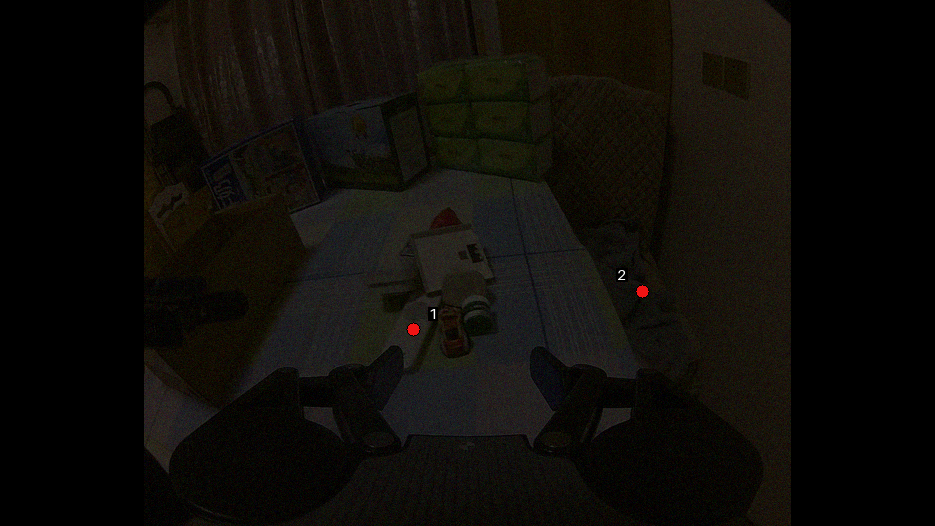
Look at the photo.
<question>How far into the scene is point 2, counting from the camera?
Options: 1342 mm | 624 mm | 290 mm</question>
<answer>624 mm</answer>
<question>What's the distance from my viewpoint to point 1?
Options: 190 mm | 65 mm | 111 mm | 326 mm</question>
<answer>326 mm</answer>
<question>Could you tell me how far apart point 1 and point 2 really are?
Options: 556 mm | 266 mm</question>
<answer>556 mm</answer>
